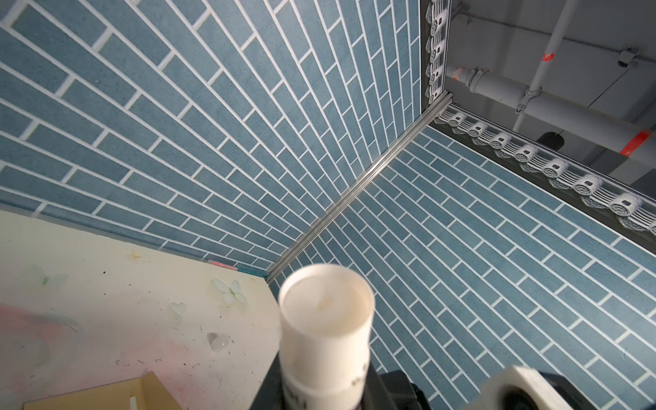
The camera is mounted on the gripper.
Tell me the distance between the camera and the point at (158, 63). I need it in millimeters. Roughly is fine. -> The range from the camera to the point at (158, 63) is 365 mm.
Distance of the point at (121, 192) relative to the point at (197, 152), in millimeters? Roughly is fine. -> The distance from the point at (197, 152) to the point at (121, 192) is 159 mm.
Looking at this photo, is the point at (121, 192) farther from the camera than the point at (545, 247)? -> No
In this picture, how far from the camera is the point at (197, 152), in millimeters? Roughly is fine. -> The point at (197, 152) appears at a camera distance of 483 mm.
If I'm looking through this camera, how far away is the point at (203, 258), in millimeters? Roughly is fine. -> In this image, the depth of the point at (203, 258) is roughly 684 mm.
Give me the range from the camera to the point at (493, 330). I need it in millimeters. Roughly is fine. -> Seen from the camera, the point at (493, 330) lies at a depth of 599 mm.
